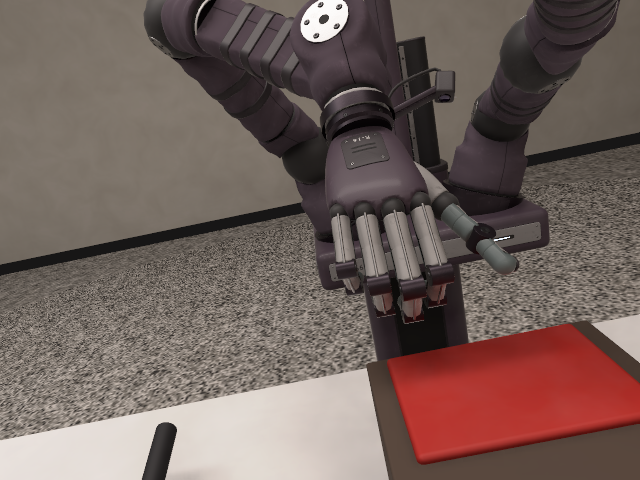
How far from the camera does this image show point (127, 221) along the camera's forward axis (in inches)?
224.43

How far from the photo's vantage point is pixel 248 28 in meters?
0.57

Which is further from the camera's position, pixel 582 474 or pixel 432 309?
pixel 432 309

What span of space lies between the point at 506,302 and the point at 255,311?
4.818 ft

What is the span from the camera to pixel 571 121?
218.10 inches

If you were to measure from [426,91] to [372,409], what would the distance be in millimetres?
359

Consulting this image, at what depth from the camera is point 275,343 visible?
2.56 metres

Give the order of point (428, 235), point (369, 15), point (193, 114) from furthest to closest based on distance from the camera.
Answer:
1. point (193, 114)
2. point (369, 15)
3. point (428, 235)

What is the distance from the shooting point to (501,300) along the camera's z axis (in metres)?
2.51

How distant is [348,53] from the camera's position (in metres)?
0.41

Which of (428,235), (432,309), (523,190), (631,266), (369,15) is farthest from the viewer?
(523,190)

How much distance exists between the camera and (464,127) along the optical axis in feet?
18.10

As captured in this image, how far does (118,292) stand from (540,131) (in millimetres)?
4814

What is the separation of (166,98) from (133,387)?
12.377 ft

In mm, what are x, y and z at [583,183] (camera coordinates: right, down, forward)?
(2281, -489, 4154)

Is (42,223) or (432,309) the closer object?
(432,309)

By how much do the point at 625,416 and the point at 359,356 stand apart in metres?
2.05

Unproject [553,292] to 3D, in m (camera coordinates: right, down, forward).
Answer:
(1.205, 0.271, 2.476)

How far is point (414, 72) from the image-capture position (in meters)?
1.10

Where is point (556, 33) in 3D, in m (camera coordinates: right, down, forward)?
(0.233, -0.204, 0.473)

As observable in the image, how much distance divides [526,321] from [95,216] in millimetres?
5017

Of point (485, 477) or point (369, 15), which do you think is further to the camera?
point (369, 15)

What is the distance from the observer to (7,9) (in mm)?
4993
